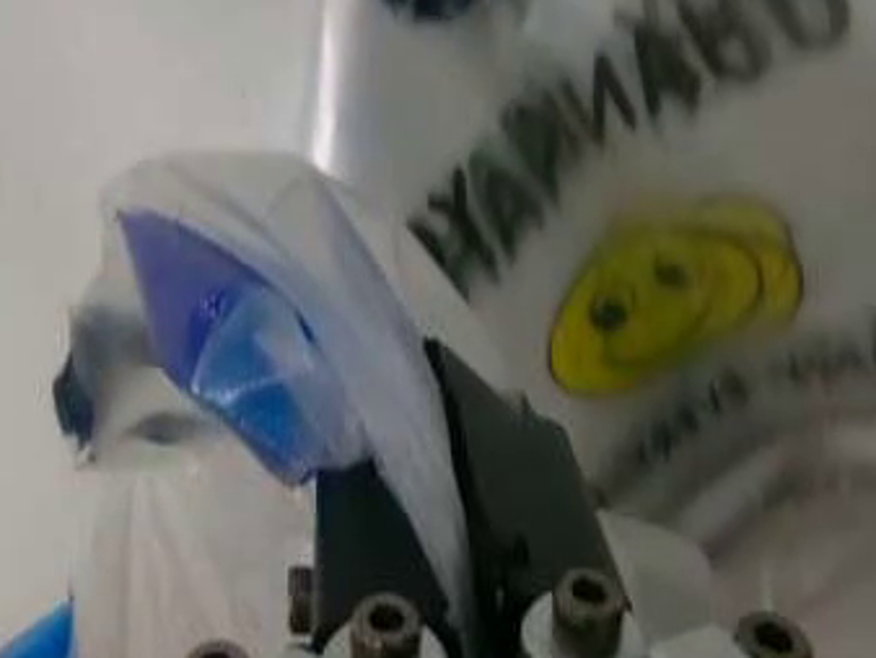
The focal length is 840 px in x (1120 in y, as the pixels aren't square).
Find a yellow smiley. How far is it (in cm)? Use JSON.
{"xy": [688, 273], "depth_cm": 38.6}
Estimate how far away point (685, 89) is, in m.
0.333
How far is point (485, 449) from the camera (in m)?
0.117
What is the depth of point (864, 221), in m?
0.326
